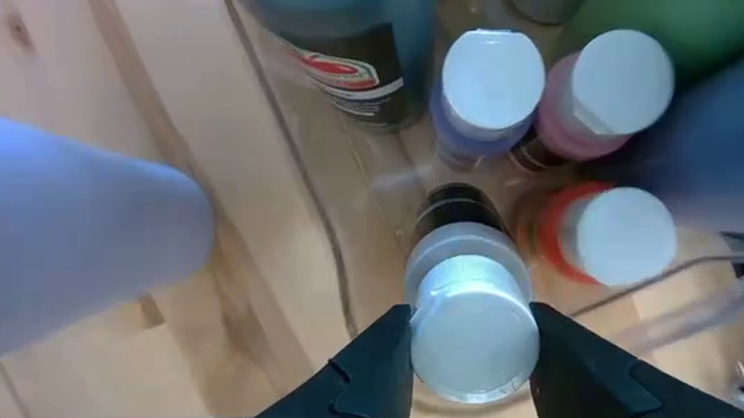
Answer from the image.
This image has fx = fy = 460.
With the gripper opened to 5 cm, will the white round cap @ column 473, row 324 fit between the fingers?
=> Yes
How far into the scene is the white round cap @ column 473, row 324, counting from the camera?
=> 9.1 cm
